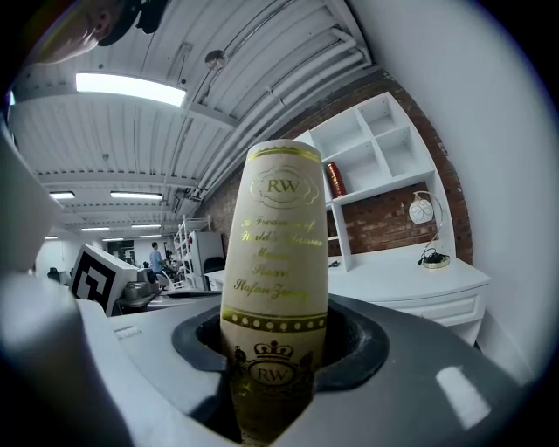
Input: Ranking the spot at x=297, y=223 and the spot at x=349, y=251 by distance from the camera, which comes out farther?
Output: the spot at x=349, y=251
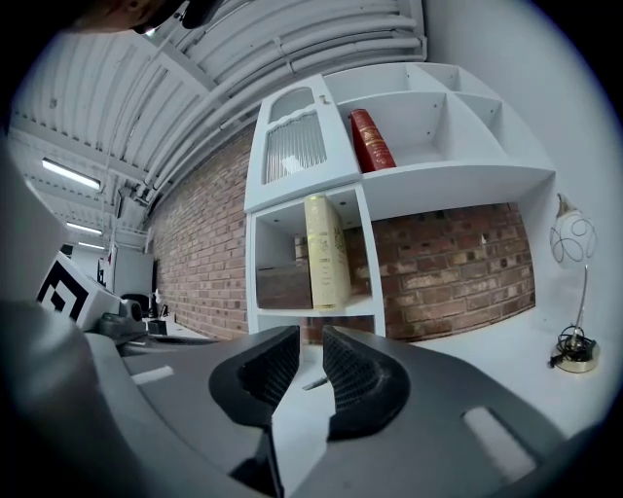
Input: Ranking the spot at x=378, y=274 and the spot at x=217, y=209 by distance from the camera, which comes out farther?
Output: the spot at x=217, y=209
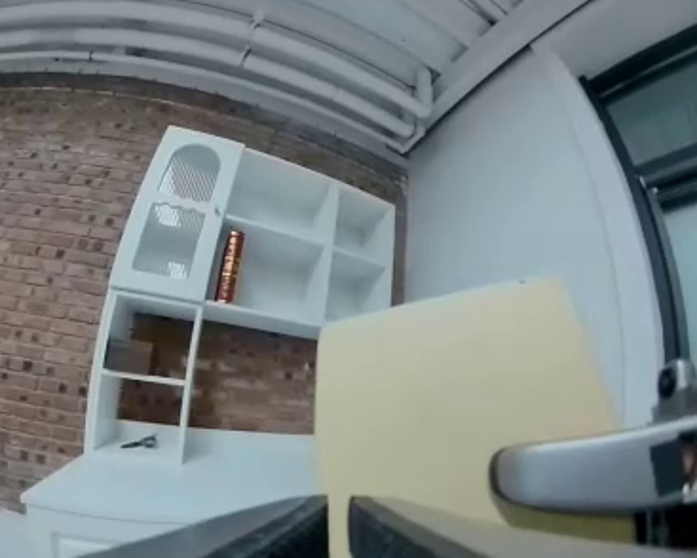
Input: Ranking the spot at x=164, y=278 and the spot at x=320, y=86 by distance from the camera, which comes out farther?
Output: the spot at x=320, y=86
